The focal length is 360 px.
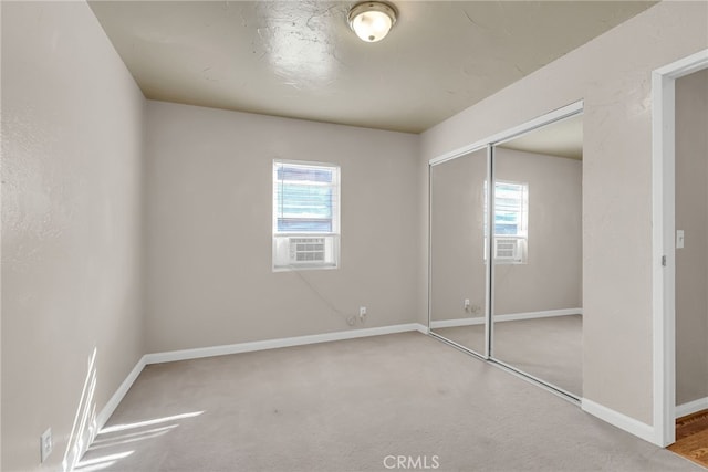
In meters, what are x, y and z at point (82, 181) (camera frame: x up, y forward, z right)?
(0.31, 2.05, -1.55)

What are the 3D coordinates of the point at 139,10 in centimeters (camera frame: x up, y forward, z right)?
(137, 218, -130)

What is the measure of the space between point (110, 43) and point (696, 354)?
15.1 ft

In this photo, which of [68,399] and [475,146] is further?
[475,146]

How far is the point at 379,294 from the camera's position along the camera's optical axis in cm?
455

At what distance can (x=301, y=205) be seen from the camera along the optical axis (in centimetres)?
420

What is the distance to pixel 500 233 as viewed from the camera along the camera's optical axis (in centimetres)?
354

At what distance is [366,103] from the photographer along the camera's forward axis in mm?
3670

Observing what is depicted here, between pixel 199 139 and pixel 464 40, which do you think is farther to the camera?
pixel 199 139

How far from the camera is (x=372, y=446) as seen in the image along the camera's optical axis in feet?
6.96

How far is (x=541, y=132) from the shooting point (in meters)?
3.05

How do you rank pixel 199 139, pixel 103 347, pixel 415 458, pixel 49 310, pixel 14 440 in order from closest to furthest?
pixel 14 440
pixel 49 310
pixel 415 458
pixel 103 347
pixel 199 139

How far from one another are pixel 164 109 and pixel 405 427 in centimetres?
360

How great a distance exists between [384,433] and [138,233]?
2752 millimetres

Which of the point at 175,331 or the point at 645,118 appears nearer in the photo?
the point at 645,118

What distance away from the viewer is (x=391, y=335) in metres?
4.50

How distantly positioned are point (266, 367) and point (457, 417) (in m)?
1.82

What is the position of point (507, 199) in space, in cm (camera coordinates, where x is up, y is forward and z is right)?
(36, 351, 149)

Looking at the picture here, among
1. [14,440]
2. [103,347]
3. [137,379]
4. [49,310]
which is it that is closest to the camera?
[14,440]

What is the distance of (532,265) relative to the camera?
3389mm

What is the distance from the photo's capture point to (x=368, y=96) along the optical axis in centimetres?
351

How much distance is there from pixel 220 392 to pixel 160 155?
2361mm

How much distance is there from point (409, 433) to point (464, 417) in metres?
0.45
